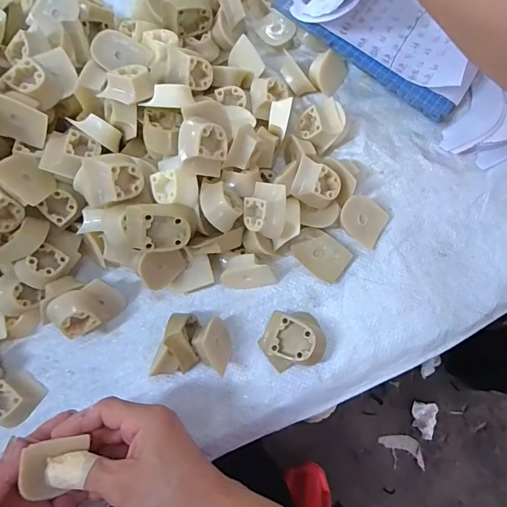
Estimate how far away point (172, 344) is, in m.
0.361
